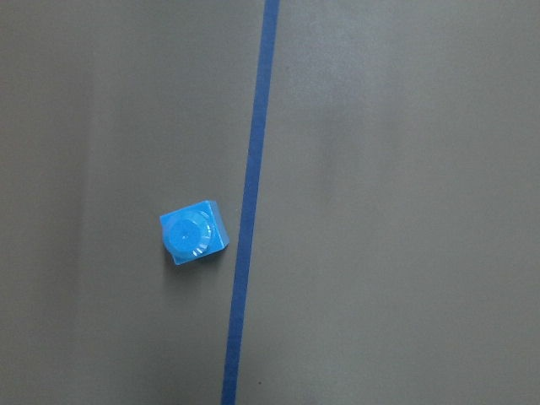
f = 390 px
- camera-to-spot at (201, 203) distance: 236 mm.
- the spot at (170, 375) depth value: 271 mm.
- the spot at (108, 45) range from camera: 271 mm.
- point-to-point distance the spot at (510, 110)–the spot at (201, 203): 226 mm.
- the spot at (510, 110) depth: 276 mm.
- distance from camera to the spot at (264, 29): 273 mm.
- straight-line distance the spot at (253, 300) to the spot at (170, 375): 77 mm.
